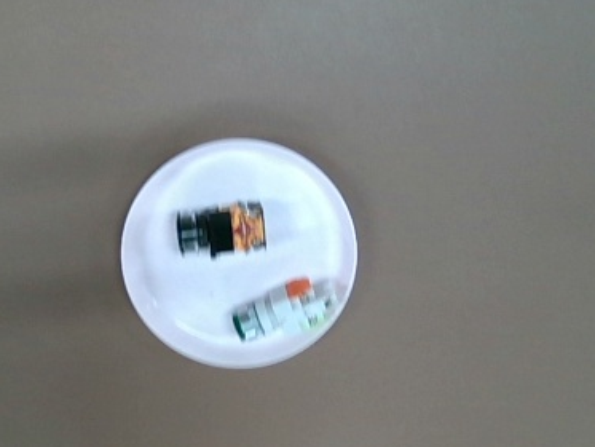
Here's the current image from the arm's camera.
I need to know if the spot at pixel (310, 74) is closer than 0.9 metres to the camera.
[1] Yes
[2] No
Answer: 1
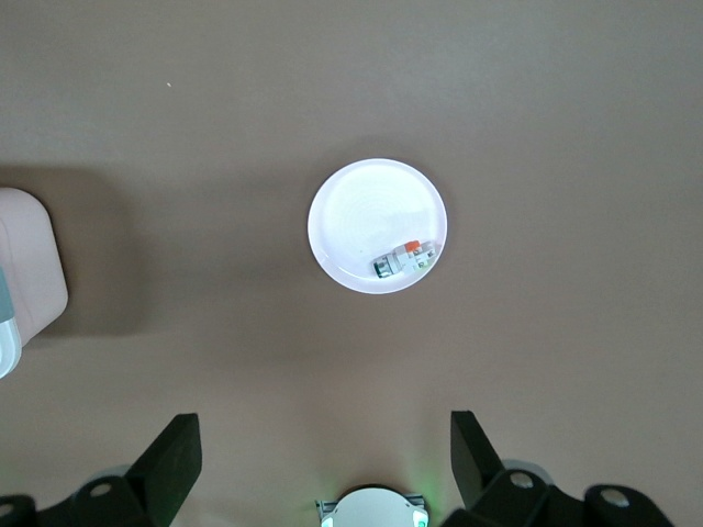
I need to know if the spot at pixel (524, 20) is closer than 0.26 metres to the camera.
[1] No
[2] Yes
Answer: 1
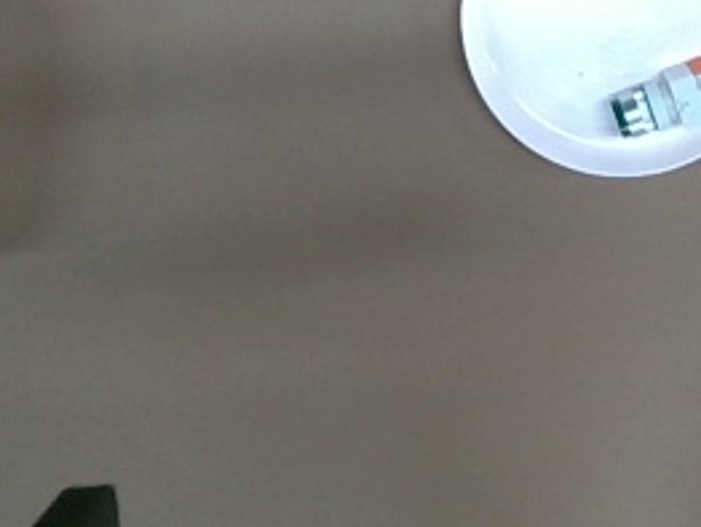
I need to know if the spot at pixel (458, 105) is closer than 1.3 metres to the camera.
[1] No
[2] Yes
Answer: 2
